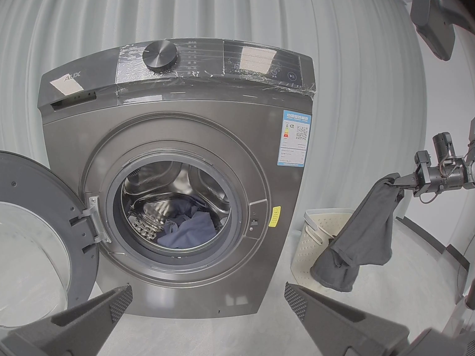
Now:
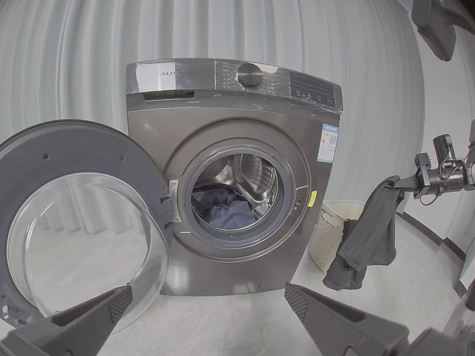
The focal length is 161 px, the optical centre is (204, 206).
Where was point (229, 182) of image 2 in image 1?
[188, 191]
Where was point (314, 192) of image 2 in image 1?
[277, 208]
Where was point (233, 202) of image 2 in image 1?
[195, 213]
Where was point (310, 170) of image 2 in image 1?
[267, 179]
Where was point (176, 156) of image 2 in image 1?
[91, 170]
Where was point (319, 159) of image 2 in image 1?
[281, 163]
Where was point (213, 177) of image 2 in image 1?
[170, 184]
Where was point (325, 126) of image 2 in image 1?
[287, 113]
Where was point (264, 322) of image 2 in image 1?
[222, 352]
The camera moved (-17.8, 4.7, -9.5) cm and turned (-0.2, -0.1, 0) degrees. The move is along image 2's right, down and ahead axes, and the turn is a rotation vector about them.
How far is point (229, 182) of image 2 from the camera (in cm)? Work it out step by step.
In image 1: (188, 191)
Lens distortion: small
With the camera's turn undone = (188, 191) rotated by (0.2, 0.1, 0) degrees = (188, 190)
Parallax in x = 188 - 229 = -41 px
Pixels from centre = 188 - 204 = -16 px
Depth = (focal length × move right - pixels from centre × move ahead) / parallax = (161 × (-17.8) - (-16) × (-9.5)) / (-41) = (-2865.8 - 152) / (-41) = -3017.8 / (-41) = 73.6 cm
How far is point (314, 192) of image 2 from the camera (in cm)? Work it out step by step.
In image 1: (277, 208)
Lens distortion: too large to triangulate
Estimated depth ≈ 44.4 cm
